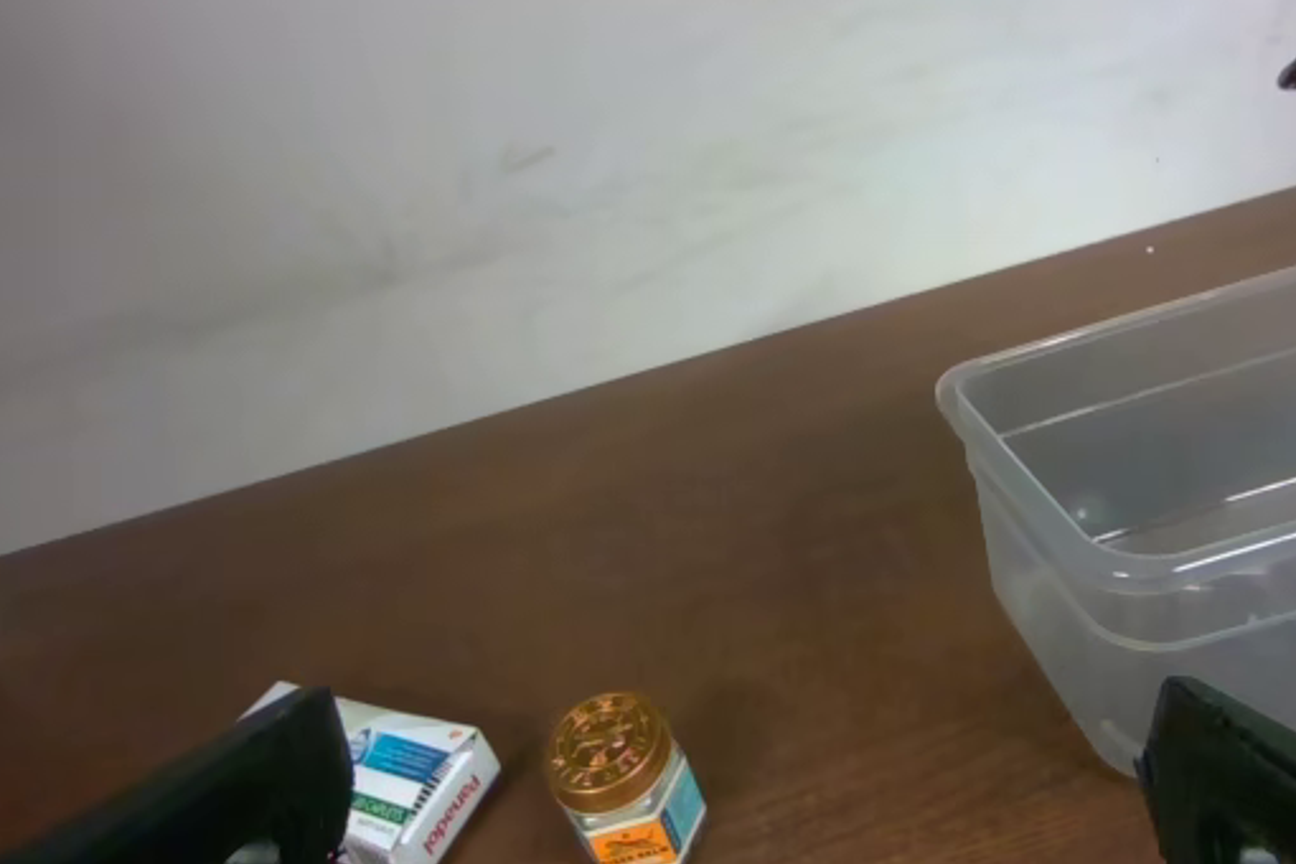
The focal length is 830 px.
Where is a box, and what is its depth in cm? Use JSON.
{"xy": [423, 758], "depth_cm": 30.2}
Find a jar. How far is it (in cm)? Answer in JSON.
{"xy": [618, 766], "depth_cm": 25.3}
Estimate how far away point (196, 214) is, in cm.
53.0
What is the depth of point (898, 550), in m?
0.389
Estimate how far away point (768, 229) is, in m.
0.599
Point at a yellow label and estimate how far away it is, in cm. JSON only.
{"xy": [636, 850], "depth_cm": 26.2}
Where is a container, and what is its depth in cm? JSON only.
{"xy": [1269, 458], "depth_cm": 34.8}
